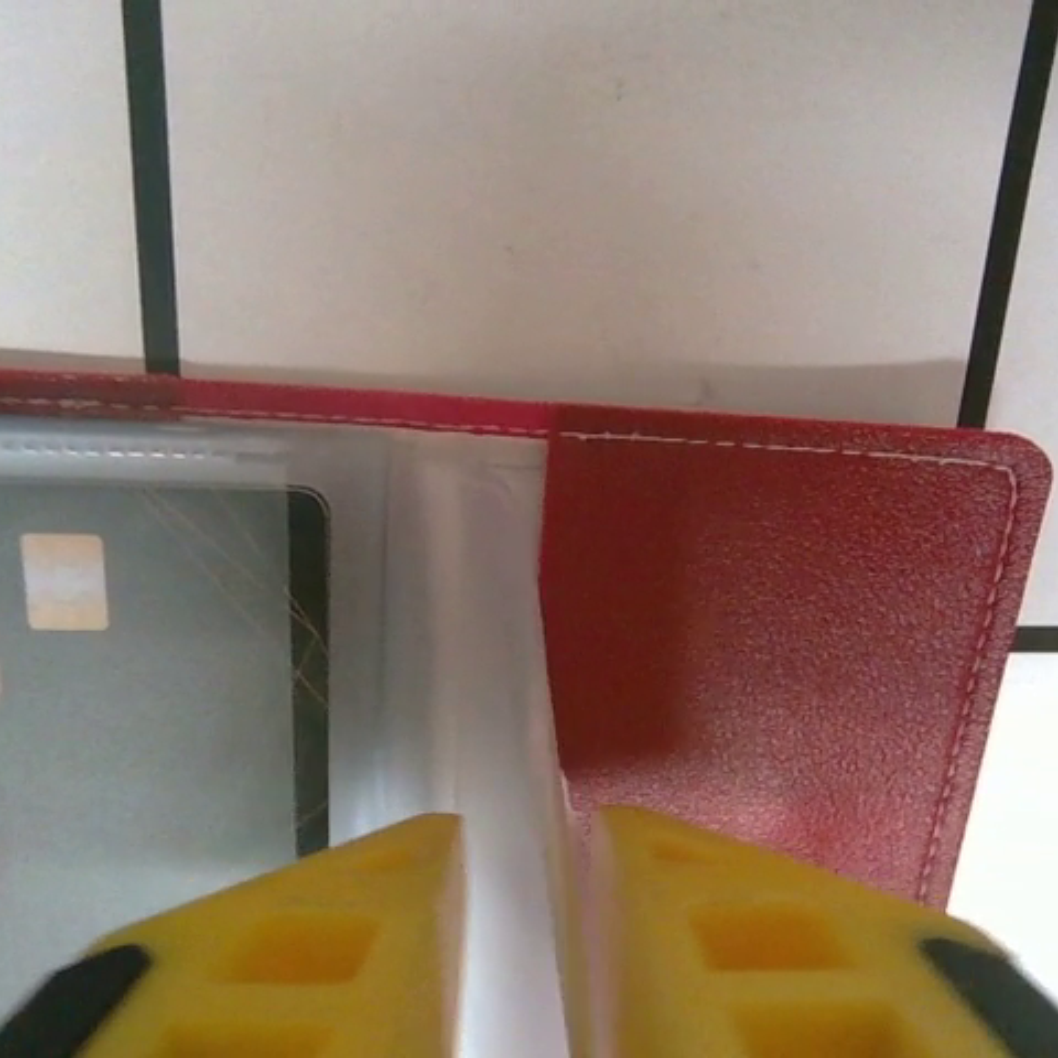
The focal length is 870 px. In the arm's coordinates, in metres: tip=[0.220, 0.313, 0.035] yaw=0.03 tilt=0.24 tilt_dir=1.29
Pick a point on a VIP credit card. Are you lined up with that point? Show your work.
VIP credit card: pixel (73, 673)
Spot straight below the gripper: (518, 779)
Error right in the picture ≈ -0.049 m
Error up in the picture ≈ 0.019 m
Picture right, in the arm's axes = (cos(yaw), sin(yaw)) = (cos(0.03), sin(0.03)) = (1.000, 0.030)
Picture up, in the arm's axes = (-sin(yaw), cos(yaw)) = (-0.030, 1.000)
Move = error right × picture right + error up × picture up = -0.049 × (1.000, 0.030) + 0.019 × (-0.030, 1.000) = (-0.050, 0.018) m
Target = tip + move = (0.220, 0.313) + (-0.050, 0.018) = (0.170, 0.331) m
Distance to move = √((-0.050)² + 0.018²) = 0.053 m
Lined up (within 0.02 m)? 0.053 ≥ 0.02, so no
